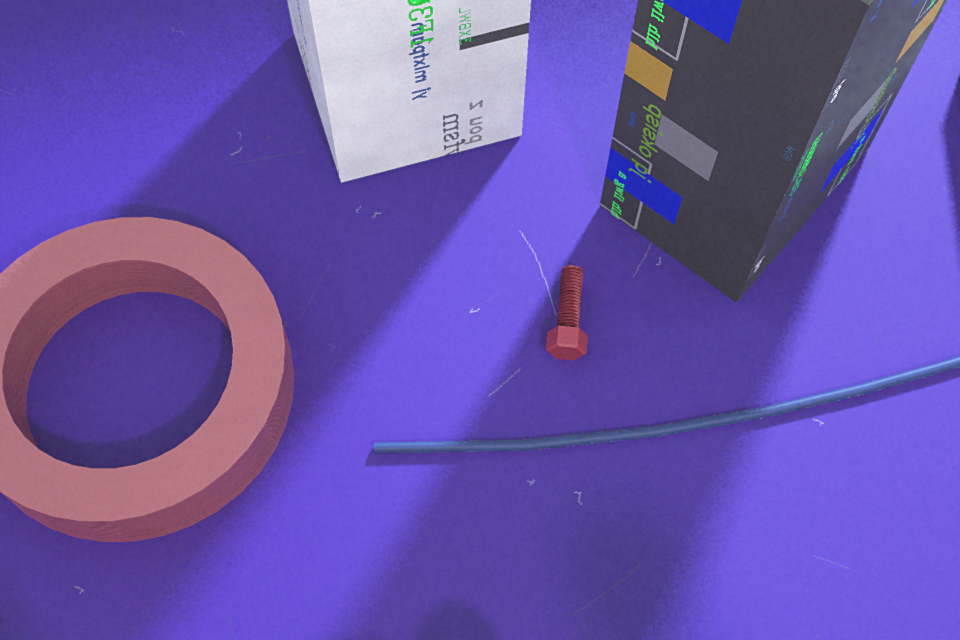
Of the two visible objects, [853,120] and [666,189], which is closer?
[853,120]

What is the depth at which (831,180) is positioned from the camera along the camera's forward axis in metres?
0.437

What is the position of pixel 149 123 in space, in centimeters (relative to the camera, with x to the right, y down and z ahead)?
(-12.9, -7.7, 47.0)

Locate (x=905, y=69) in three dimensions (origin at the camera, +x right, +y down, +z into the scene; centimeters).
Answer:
(14.6, -8.6, 41.2)

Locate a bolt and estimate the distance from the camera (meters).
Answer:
(567, 327), 0.418 meters

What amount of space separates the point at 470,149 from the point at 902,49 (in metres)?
0.163

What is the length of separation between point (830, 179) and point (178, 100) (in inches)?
9.91

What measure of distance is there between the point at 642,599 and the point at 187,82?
0.266 metres

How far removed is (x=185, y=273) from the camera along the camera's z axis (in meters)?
0.414

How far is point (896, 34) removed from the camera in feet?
1.152

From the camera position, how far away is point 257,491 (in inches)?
15.93

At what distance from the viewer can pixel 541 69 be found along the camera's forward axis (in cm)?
48.3

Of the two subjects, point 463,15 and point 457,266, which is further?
point 457,266

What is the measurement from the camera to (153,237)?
420 mm

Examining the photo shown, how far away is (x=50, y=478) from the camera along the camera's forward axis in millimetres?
381

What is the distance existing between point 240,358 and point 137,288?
0.202 ft

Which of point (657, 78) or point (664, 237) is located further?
point (664, 237)

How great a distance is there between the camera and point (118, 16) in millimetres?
493
